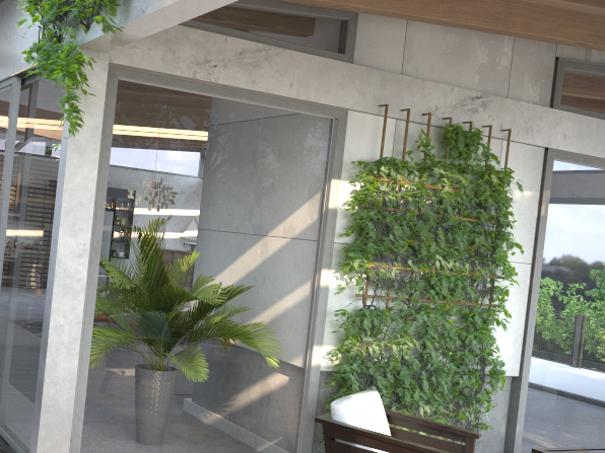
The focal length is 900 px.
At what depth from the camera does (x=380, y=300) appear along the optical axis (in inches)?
267

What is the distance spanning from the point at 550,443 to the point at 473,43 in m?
3.46

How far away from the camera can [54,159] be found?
603cm

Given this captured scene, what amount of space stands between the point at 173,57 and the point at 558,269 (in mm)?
3874

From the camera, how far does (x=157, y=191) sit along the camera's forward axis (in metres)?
5.85

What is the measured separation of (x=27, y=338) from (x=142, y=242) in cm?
118

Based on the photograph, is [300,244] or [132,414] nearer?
[132,414]

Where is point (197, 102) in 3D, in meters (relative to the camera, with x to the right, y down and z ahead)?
(-0.70, -0.82, 5.97)

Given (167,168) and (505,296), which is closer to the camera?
(167,168)

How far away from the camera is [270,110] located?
626cm

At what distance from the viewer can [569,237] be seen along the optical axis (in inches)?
308

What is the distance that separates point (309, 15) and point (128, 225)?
199 centimetres

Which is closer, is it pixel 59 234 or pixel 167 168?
pixel 59 234

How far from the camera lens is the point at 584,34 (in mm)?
7010

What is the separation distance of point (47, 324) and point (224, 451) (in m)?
1.58

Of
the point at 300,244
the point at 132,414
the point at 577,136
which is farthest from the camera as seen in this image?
the point at 577,136

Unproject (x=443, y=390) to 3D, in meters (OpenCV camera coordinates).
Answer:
(1.07, 1.25, 6.88)

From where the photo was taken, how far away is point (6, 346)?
6.69m

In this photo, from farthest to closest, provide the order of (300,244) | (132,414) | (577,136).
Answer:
1. (577,136)
2. (300,244)
3. (132,414)

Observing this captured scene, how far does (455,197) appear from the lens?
6882 millimetres

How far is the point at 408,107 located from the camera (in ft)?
22.3

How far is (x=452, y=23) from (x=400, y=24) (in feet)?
1.62

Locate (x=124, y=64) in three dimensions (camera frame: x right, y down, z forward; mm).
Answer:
(-1120, -1020, 5636)
